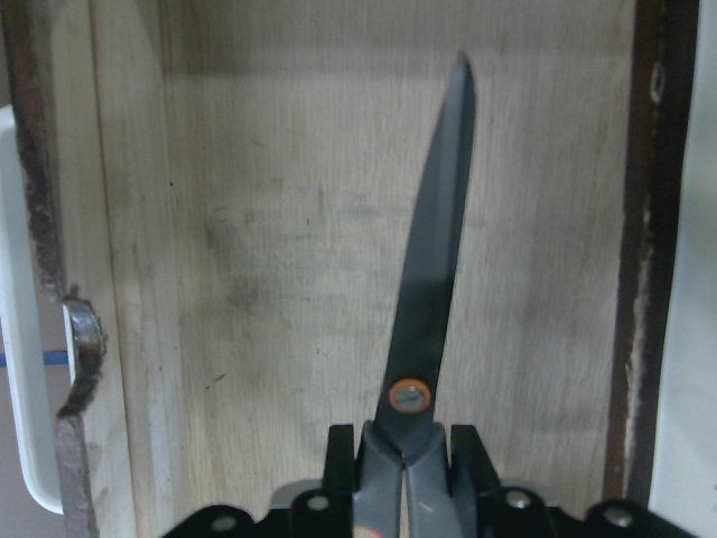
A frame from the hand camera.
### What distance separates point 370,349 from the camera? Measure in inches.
approx. 9.4 inches

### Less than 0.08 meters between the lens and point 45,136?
no

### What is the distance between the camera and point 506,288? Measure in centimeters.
approx. 23.2 centimeters

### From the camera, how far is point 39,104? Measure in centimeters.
approx. 15.5 centimeters

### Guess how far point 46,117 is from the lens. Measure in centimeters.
approx. 15.6 centimeters

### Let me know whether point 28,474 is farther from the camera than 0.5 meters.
no

